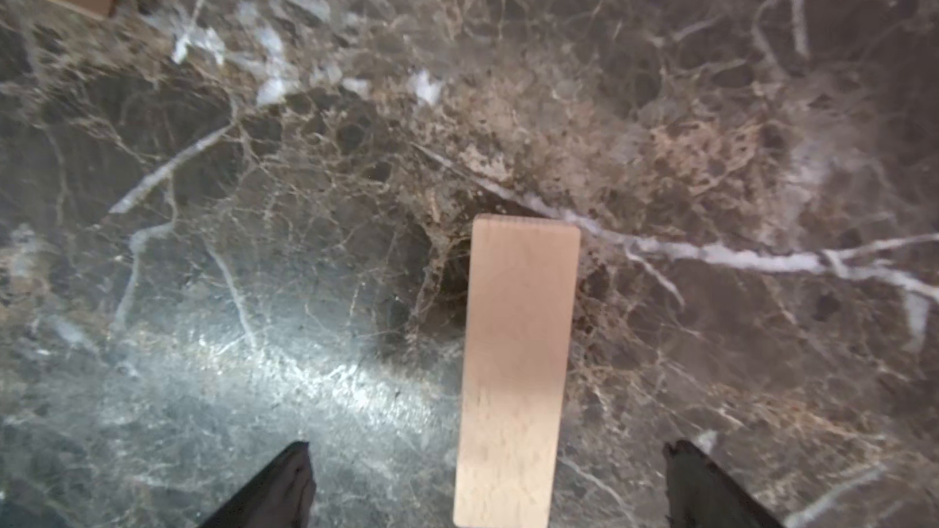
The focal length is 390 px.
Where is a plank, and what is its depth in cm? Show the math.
Position in the image: (525, 251)
Opposite edges: (464, 370), (564, 378)
Span in the image = √((564 − 464)² + (378 − 370)²) = 100 px
Actual span ≈ 2.9 cm
Depth = focal length × actual span / span in the image = 390 × 2.9 / 100 = 11.3 cm
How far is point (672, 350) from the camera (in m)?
0.125
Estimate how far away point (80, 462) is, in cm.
12.9
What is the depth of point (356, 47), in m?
0.108
